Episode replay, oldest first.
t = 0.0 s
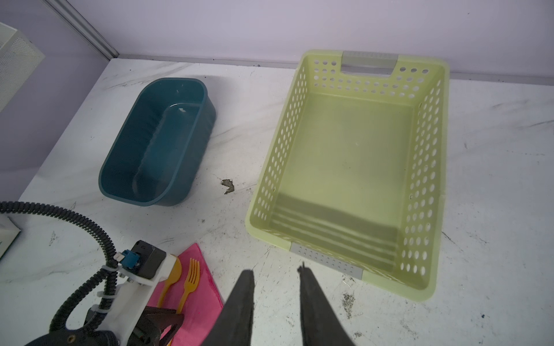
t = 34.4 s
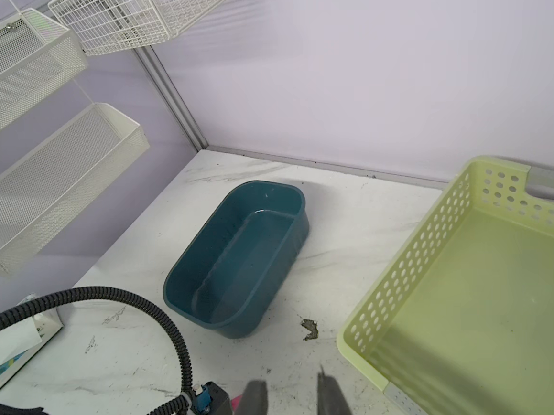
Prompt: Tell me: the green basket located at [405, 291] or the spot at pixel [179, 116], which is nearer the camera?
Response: green basket located at [405, 291]

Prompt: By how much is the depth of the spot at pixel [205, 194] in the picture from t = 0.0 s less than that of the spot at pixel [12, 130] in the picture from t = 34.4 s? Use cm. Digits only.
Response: 23.5

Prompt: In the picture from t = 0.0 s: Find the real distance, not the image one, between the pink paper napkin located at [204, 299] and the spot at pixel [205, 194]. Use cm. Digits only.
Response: 15.8

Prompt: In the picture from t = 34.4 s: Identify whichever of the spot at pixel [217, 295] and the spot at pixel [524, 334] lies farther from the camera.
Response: spot at pixel [217, 295]

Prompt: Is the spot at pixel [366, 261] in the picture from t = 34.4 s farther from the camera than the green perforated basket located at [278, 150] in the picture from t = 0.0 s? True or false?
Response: true

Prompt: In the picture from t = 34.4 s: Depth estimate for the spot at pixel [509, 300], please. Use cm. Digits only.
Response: 35.7

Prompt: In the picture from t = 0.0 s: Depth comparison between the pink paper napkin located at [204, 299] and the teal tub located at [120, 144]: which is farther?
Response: teal tub

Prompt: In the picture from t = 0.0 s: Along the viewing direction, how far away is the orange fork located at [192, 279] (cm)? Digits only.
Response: 31.6

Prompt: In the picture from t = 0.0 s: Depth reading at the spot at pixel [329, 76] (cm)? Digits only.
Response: 34.7

